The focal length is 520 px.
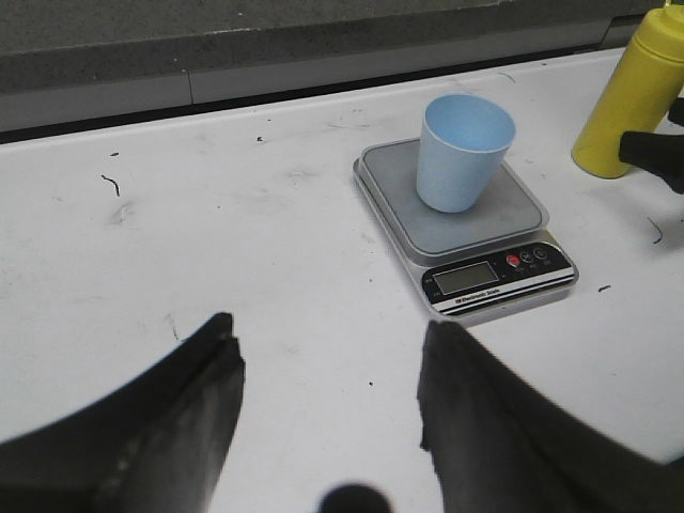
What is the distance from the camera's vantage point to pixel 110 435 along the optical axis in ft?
0.23

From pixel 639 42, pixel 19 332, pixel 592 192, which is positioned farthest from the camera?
pixel 592 192

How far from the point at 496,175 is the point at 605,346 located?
0.593 ft

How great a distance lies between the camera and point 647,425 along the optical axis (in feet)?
1.30

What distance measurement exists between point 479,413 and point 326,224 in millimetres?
414

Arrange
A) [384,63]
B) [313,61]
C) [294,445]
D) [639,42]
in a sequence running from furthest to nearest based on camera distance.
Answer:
[384,63], [313,61], [639,42], [294,445]

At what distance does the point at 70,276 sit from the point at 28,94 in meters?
0.20

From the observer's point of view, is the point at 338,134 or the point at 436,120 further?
the point at 338,134

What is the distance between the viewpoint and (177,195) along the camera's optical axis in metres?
0.51

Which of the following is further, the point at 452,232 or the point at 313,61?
the point at 313,61

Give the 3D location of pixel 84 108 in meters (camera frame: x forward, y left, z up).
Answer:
(0.548, 0.267, 0.129)

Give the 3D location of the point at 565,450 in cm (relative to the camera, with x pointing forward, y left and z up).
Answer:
(7.0, -2.9, -2.9)

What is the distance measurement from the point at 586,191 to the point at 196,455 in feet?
1.84

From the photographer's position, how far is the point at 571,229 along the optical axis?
0.53 meters

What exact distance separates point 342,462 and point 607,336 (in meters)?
0.25

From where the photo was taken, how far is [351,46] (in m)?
0.60

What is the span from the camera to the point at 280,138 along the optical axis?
577 mm

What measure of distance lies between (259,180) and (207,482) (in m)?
0.45

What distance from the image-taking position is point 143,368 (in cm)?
39.0

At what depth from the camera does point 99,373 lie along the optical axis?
0.38 metres

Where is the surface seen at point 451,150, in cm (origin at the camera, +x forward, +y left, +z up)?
(40.5, -8.4, 6.4)

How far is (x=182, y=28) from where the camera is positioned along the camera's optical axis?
52.6 cm
